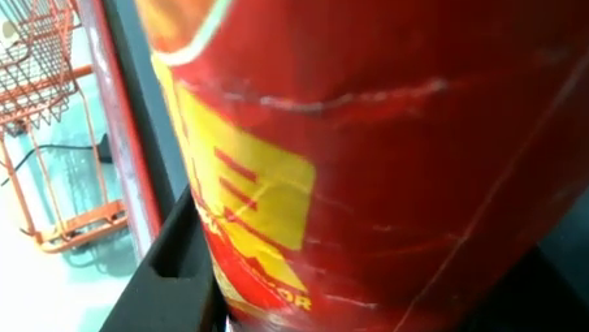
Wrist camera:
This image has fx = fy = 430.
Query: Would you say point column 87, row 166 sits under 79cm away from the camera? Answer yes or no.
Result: no
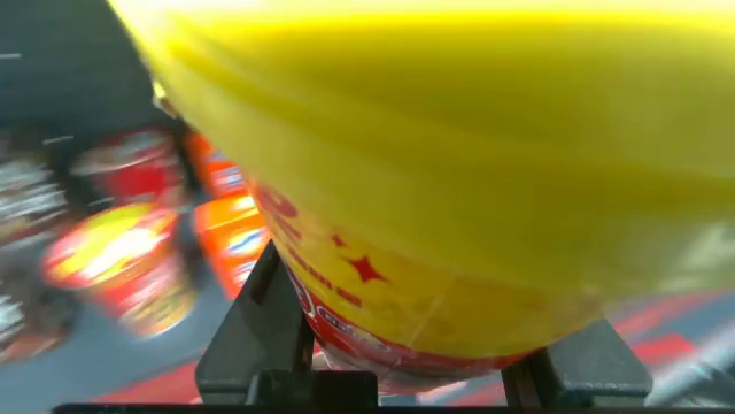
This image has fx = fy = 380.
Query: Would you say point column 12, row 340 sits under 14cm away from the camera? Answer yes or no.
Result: no
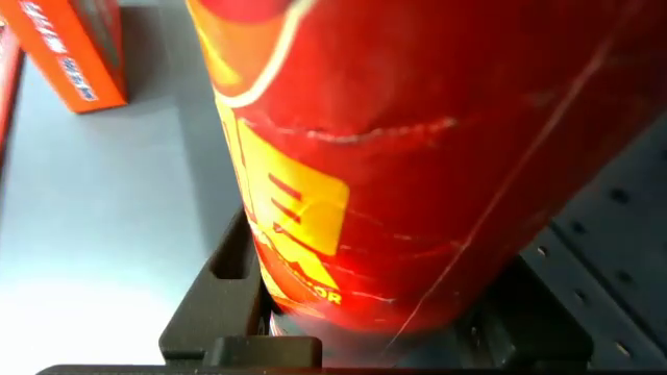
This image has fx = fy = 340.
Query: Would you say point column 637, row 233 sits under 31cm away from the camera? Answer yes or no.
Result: yes
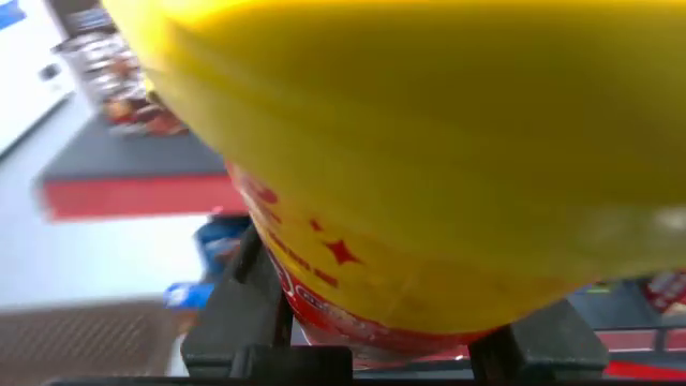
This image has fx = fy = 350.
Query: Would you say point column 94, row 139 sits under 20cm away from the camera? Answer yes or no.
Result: no
